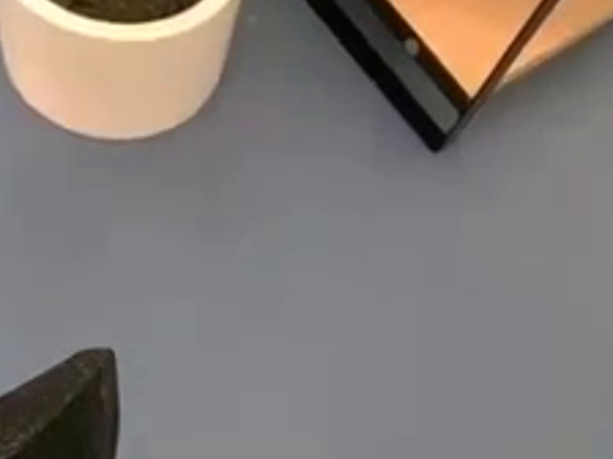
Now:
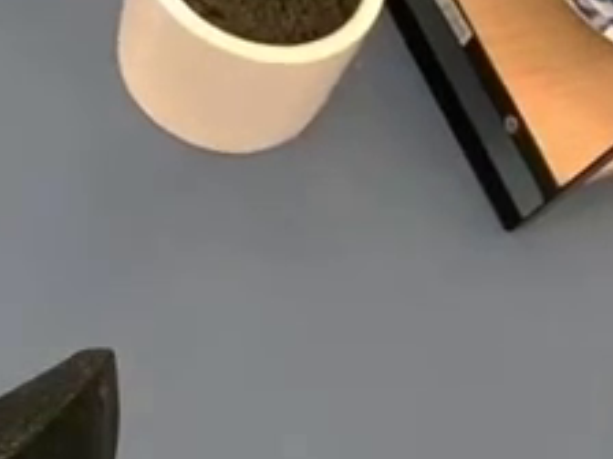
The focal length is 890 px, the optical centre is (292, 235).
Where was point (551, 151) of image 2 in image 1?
[455, 65]
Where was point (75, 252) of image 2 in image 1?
[5, 272]
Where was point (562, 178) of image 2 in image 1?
[471, 90]
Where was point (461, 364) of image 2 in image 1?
[414, 294]
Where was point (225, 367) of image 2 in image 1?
[180, 350]
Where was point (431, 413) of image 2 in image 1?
[393, 349]
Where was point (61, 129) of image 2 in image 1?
out of view
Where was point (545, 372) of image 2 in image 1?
[499, 283]
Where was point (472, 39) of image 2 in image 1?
out of view
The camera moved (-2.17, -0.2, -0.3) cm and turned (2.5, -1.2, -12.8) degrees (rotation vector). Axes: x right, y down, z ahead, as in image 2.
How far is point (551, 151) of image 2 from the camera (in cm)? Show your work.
Match in image 1: (455, 65)
Lens distortion: small
Corrected for the turn = (455, 65) rotated by (-2.5, 1.2, 12.8) degrees = (502, 146)
Parallax in x = 502 - 551 = -49 px
Pixels from centre = 502 - 292 = 210 px
Depth = (focal length * move right - pixels from centre * move ahead) / parallax = (890 * (-2.17) - 210 * (-0.3)) / (-49) = (-1931.3 - (-63)) / (-49) = -1868.3 / (-49) = 38.1 cm
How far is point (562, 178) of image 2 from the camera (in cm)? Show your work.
Match in image 1: (471, 90)
Lens distortion: small
Corrected for the turn = (471, 90) rotated by (-2.5, 1.2, 12.8) degrees = (513, 174)
Parallax in x = 513 - 562 = -49 px
Pixels from centre = 513 - 292 = 221 px
Depth = (focal length * move right - pixels from centre * move ahead) / parallax = (890 * (-2.17) - 221 * (-0.3)) / (-49) = (-1931.3 - (-66.3)) / (-49) = -1865 / (-49) = 38.1 cm
